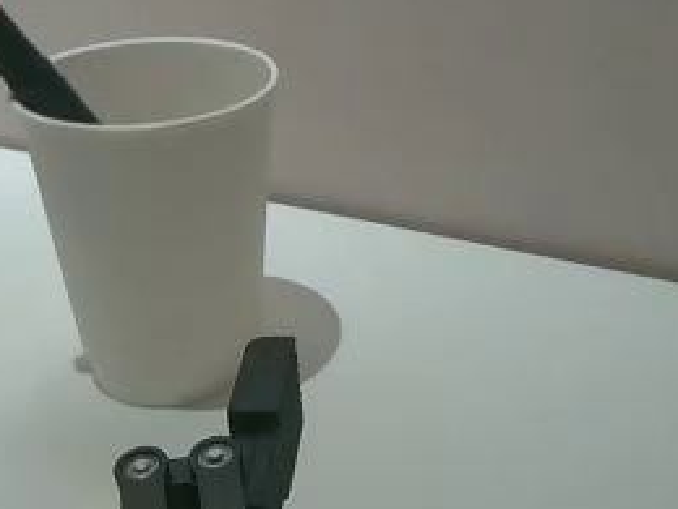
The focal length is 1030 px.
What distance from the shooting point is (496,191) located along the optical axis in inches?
18.40

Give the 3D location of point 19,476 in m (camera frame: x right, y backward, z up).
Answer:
(-0.102, -0.350, -0.070)

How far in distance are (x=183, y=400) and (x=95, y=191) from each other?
0.091 meters

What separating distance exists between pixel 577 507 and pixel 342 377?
103 millimetres

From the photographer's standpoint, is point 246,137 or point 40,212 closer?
point 246,137

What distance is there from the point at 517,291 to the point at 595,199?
0.180 ft

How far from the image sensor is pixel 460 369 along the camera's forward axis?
1.287 ft

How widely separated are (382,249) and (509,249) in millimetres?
60

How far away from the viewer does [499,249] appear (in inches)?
18.53

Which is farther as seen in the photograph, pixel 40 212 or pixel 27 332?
pixel 40 212

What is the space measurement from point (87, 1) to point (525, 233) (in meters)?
0.249

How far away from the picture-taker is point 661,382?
0.379 meters

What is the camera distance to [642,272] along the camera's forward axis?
17.81 inches

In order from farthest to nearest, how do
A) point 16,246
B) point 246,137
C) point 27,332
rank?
point 16,246 > point 27,332 > point 246,137

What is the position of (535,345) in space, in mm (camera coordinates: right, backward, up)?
(78, -402, -36)

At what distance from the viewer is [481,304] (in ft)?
1.412

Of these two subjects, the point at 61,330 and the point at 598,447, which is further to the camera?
the point at 61,330

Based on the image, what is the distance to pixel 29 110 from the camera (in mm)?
333

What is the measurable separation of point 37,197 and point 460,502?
0.294m

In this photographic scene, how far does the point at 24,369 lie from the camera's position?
0.402 meters

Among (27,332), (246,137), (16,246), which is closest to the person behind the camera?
(246,137)

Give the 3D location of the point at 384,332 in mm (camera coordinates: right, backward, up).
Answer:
(19, -415, -31)

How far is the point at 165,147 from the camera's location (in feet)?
1.031
